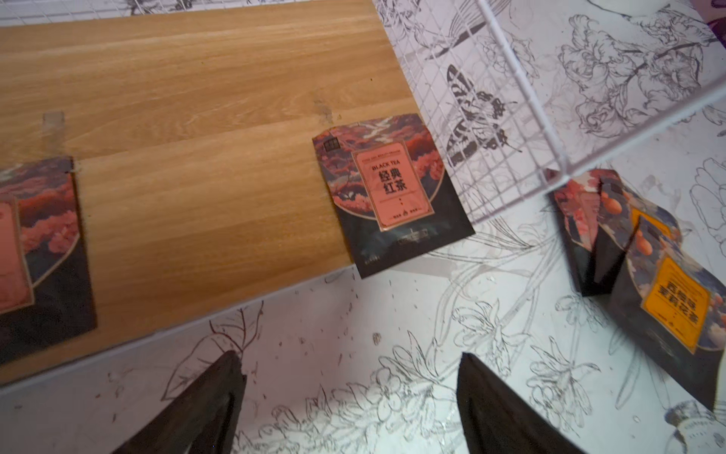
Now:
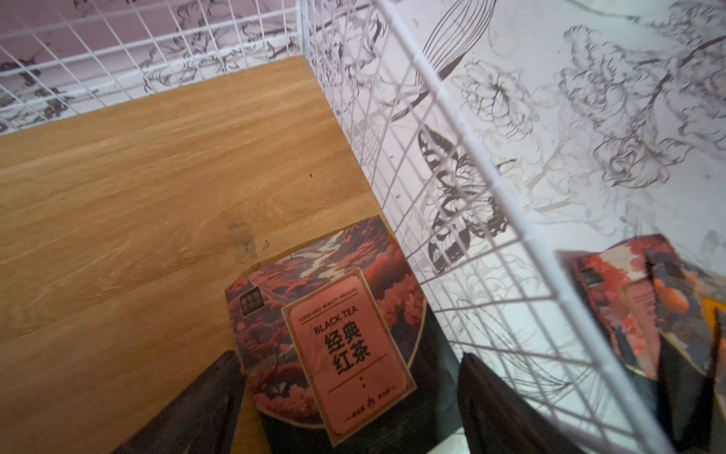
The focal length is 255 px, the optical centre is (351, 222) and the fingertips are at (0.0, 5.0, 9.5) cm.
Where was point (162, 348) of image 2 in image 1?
[271, 163]
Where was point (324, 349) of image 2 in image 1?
[378, 178]
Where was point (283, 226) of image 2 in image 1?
[351, 108]
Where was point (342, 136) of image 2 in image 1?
[395, 59]
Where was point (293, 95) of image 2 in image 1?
[360, 23]
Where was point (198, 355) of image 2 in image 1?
[295, 172]
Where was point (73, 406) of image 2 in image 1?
[218, 184]
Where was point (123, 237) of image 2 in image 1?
[244, 94]
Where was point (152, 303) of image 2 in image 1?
[265, 137]
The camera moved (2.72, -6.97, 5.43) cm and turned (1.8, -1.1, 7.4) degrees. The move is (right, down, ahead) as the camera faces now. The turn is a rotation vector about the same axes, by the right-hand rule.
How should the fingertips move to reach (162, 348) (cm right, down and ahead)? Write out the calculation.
In image 1: (271, 163)
Lens distortion: small, but non-square pixels can throw off triangulation
Depth ≈ 10.2 cm
Right of the camera ≈ -7.6 cm
Down from the camera ≈ 4.7 cm
Offset = (right, down, depth) - fingertips = (-7.6, 4.7, 10.2) - (0.0, 5.0, 9.5) = (-7.6, -0.3, 0.7) cm
Between the fingers? no
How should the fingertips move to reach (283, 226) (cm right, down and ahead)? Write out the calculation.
In image 1: (351, 108)
Lens distortion: small, but non-square pixels can throw off triangulation
Depth ≈ 12.4 cm
Right of the camera = (x - centre x) * depth / focal length = (283 - 351) * 12.4 / 255 = -3.3 cm
Down from the camera = (y - centre y) * depth / focal length = (226 - 222) * 12.4 / 255 = 0.2 cm
Offset = (right, down, depth) - fingertips = (-3.3, 0.2, 12.4) - (0.0, 5.0, 9.5) = (-3.3, -4.8, 2.9) cm
Between the fingers? no
